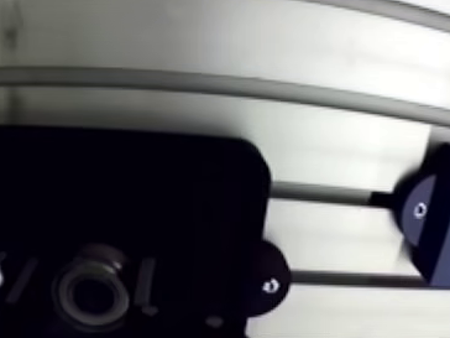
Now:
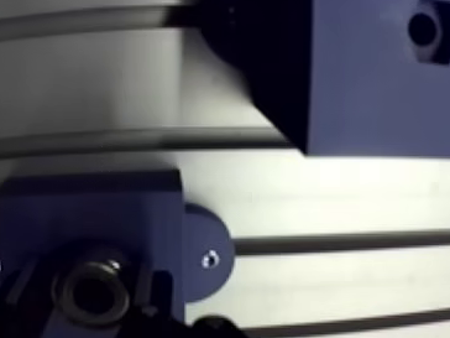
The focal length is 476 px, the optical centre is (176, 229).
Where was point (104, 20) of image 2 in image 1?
out of view
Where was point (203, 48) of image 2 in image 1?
out of view
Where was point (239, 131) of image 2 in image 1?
out of view
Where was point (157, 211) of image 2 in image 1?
out of view
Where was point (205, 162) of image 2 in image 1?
out of view
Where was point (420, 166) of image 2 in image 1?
out of view
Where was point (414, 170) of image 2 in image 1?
out of view
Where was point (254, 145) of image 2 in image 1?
out of view
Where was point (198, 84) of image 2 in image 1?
out of view
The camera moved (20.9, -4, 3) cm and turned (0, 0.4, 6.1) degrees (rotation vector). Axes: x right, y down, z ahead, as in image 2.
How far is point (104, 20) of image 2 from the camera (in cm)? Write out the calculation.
In image 1: out of view, so can't triangulate
Depth by eye ≈ 17.5 cm
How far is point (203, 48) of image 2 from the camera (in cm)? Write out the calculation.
In image 1: out of view, so can't triangulate
Depth by eye ≈ 17.5 cm
